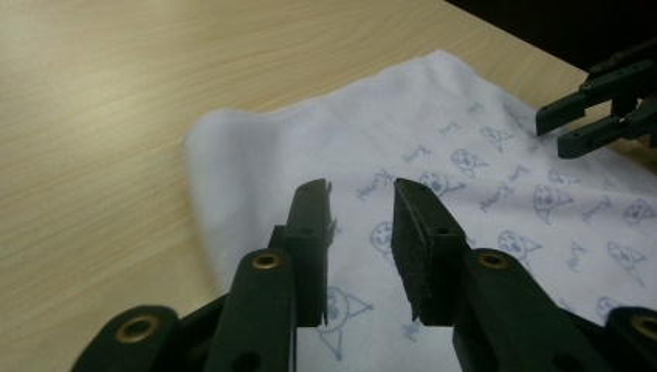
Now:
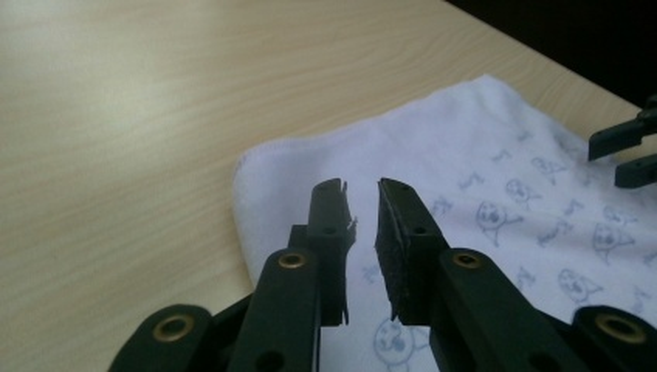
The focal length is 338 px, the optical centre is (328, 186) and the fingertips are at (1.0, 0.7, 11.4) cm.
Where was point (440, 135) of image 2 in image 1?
[388, 111]
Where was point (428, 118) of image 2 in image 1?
[376, 95]
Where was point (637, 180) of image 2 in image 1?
[577, 148]
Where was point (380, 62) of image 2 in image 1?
[330, 43]
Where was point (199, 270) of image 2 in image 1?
[151, 245]
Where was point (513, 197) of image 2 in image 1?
[459, 166]
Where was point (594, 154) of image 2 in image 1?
[543, 128]
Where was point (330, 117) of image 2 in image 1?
[276, 97]
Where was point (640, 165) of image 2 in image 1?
[579, 134]
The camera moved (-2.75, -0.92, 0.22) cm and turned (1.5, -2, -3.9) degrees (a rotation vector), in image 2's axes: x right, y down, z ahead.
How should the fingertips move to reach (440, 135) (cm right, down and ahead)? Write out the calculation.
Same point in image 1: (388, 111)
Lens distortion: small
With the camera's turn undone = (388, 111) rotated by (-1.5, 2, 3.9) degrees = (405, 124)
Parallax in x = 405 − 440 = -35 px
Pixels from centre = 405 − 328 = 77 px
Depth = (focal length × move right − pixels from centre × move ahead) / parallax = (338 × (-2.75) − 77 × 0.22) / (-35) = (-929.5 − 16.94) / (-35) = -946.44 / (-35) = 27.0 cm
Right of the camera = (x − centre x) × depth / focal length = (440 − 328) × 27.0 / 338 = 8.9 cm
Down from the camera = (y − centre y) × depth / focal length = (135 − 186) × 27.0 / 338 = -4.1 cm
From the fingertips = (right, down, depth) − fingertips = (8.9, -4.1, 27.0) − (1.0, 0.7, 11.4) = (7.9, -4.8, 15.6) cm
Is that point where the fingertips would close? no
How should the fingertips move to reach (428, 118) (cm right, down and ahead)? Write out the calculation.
Same point in image 1: (376, 95)
Lens distortion: small
With the camera's turn undone = (376, 95) rotated by (-1.5, 2, 3.9) degrees = (394, 108)
Parallax in x = 394 − 428 = -34 px
Pixels from centre = 394 − 328 = 66 px
Depth = (focal length × move right − pixels from centre × move ahead) / parallax = (338 × (-2.75) − 66 × 0.22) / (-34) = (-929.5 − 14.52) / (-34) = -944.02 / (-34) = 27.8 cm
Right of the camera = (x − centre x) × depth / focal length = (428 − 328) × 27.8 / 338 = 8.2 cm
Down from the camera = (y − centre y) × depth / focal length = (118 − 186) × 27.8 / 338 = -5.6 cm
From the fingertips = (right, down, depth) − fingertips = (8.2, -5.6, 27.8) − (1.0, 0.7, 11.4) = (7.2, -6.3, 16.4) cm
Is that point where the fingertips would close? no
